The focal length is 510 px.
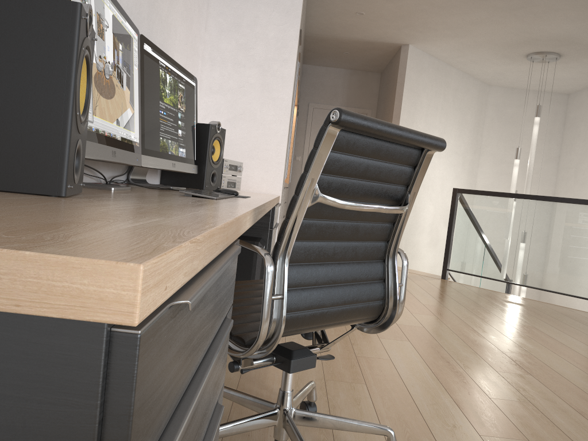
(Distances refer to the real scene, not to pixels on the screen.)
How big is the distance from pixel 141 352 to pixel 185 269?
0.13m

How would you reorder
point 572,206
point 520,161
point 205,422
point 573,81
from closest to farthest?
point 205,422 < point 572,206 < point 573,81 < point 520,161

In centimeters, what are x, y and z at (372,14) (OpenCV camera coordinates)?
(83, -215, 533)

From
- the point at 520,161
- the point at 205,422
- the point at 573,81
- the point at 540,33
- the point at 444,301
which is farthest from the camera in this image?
the point at 520,161

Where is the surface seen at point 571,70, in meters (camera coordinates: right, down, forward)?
(3.55, -1.92, 6.52)

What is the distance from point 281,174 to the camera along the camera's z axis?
3.33 meters

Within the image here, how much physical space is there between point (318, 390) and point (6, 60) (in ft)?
5.49

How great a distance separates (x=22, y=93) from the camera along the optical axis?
837 mm

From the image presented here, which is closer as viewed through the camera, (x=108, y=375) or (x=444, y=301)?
(x=108, y=375)

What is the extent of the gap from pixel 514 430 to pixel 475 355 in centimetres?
93

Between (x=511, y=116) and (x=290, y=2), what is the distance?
18.6ft

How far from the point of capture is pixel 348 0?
5022 mm

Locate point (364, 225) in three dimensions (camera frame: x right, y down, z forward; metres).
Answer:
(0.19, 0.01, 1.39)

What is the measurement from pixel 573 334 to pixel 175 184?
9.69 ft

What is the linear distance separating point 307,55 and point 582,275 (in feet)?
15.1

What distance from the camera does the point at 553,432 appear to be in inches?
76.1

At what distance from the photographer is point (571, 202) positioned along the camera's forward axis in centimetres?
469

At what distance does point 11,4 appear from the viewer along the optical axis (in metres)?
0.82

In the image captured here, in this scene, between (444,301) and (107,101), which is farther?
(444,301)

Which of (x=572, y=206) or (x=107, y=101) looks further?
(x=572, y=206)

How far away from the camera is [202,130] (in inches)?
99.0

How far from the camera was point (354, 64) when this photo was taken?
7.42 m

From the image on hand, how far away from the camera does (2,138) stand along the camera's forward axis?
32.9 inches
